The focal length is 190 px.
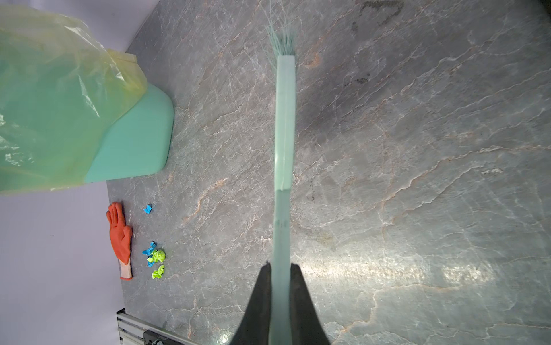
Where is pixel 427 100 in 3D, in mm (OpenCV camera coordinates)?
(143, -60, 187)

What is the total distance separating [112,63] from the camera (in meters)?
0.313

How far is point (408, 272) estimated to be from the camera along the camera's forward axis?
7.94 inches

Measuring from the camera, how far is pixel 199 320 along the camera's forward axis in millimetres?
410

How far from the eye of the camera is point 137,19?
1.571 ft

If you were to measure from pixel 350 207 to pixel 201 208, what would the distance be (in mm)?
287

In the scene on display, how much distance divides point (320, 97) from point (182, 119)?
0.302 metres

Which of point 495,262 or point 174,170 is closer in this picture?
point 495,262

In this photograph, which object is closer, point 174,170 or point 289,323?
point 289,323

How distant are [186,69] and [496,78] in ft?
1.478

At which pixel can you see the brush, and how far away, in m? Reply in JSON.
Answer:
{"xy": [285, 119], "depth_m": 0.096}

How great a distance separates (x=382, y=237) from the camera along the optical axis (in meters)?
0.213

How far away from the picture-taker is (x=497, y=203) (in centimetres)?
16.5

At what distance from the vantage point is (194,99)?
38.2 centimetres

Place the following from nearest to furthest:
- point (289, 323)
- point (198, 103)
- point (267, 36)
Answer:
1. point (289, 323)
2. point (267, 36)
3. point (198, 103)

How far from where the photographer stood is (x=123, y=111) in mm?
328

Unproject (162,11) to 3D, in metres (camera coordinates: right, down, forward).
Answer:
(-0.259, -0.322, 0.429)

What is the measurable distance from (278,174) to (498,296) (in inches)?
8.85
